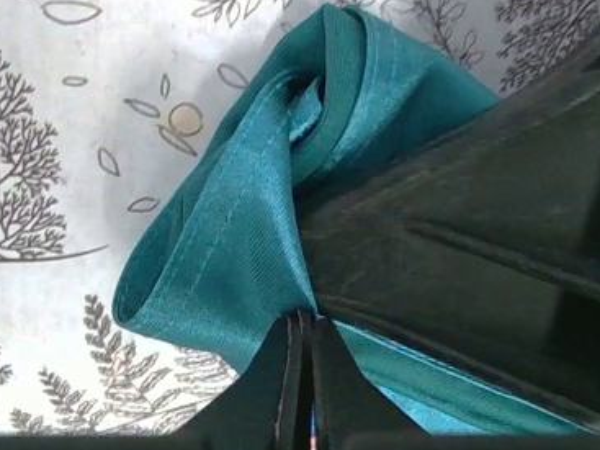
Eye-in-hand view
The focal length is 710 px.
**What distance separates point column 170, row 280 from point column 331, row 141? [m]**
0.043m

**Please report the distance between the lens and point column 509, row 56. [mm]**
It's roughly 172mm from the lens.

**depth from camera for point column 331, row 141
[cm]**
Its depth is about 14.6cm.

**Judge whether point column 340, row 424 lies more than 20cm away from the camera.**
No

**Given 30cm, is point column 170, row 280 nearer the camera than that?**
Yes

